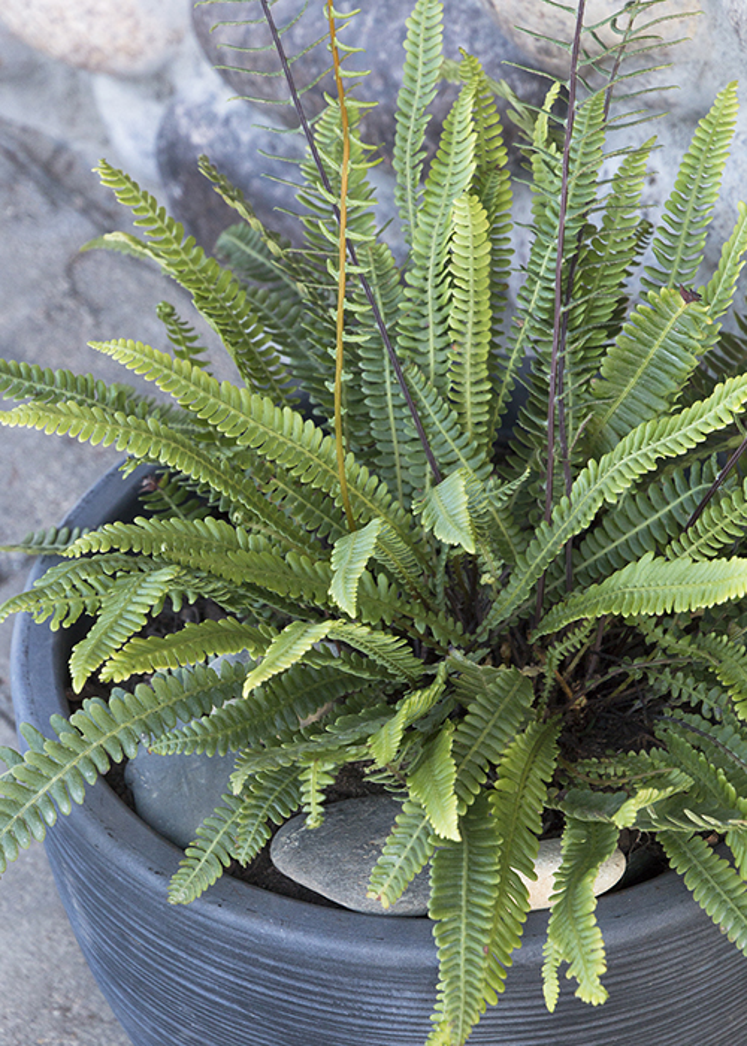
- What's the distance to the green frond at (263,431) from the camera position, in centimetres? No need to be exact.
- It's about 77 cm away.
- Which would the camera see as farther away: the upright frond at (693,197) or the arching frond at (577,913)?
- The upright frond is further away.
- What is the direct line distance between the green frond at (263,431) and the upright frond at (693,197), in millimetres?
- 279 mm or so.
